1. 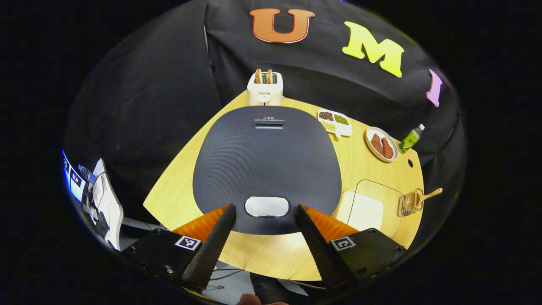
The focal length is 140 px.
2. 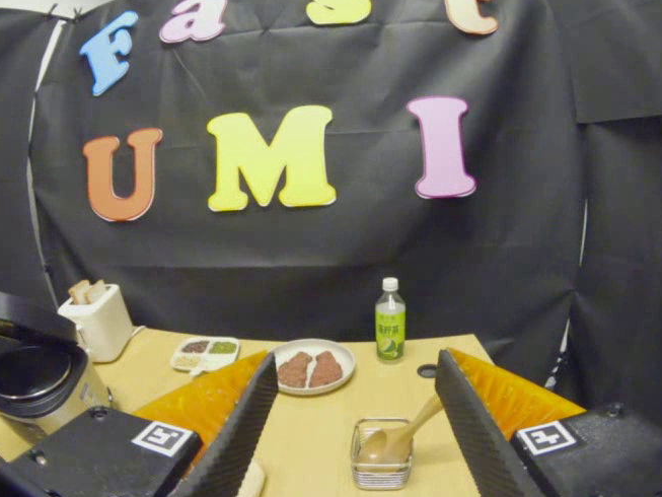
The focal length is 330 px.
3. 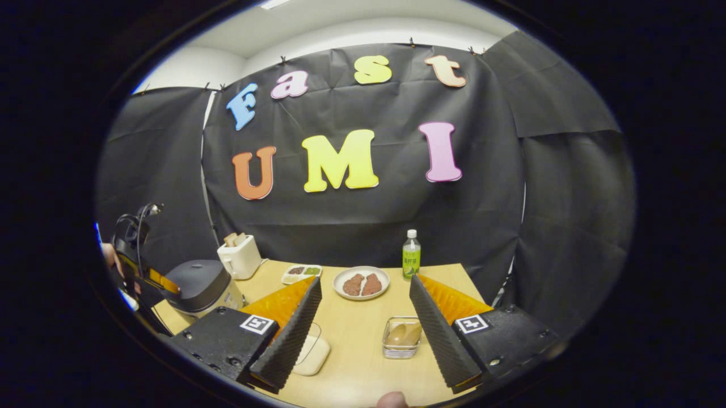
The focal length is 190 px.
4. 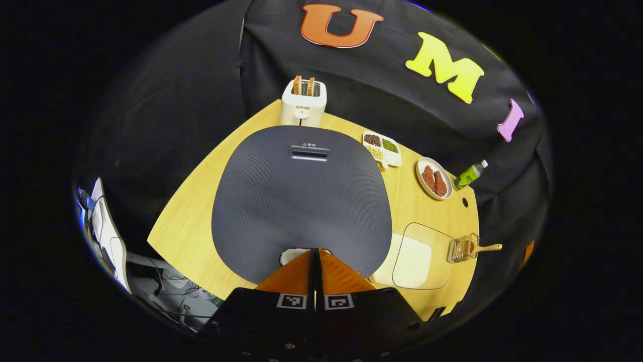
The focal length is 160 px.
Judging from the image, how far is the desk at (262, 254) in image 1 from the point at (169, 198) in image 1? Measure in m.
0.321
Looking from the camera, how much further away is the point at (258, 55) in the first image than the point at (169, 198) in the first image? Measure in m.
0.212
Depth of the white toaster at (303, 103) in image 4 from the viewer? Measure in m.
0.333
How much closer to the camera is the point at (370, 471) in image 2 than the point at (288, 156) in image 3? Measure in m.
0.517
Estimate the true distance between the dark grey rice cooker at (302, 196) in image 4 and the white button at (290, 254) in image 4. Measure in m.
0.071
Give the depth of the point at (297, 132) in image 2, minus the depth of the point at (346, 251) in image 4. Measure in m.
0.679
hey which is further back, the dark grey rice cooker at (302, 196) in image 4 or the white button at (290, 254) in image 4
dark grey rice cooker
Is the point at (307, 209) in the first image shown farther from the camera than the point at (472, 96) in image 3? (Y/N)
N.
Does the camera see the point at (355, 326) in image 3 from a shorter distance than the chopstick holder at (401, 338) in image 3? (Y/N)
N.
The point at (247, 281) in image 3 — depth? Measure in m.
0.614
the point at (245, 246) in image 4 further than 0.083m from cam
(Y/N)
Y.
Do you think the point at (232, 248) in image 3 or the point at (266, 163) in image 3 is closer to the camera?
point at (232, 248) in image 3
